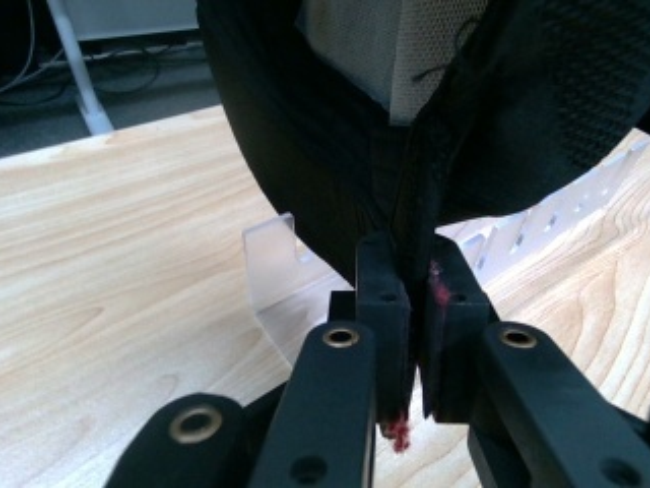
The range from the camera to pixel (618, 454) is 0.05m.
Straight-line distance, pixel (458, 379) to pixel (618, 454): 0.04m.
The depth of pixel (458, 379) is 0.08m.
Between pixel (468, 360) and pixel (571, 413), the nearer to the camera turns out to be pixel (571, 413).
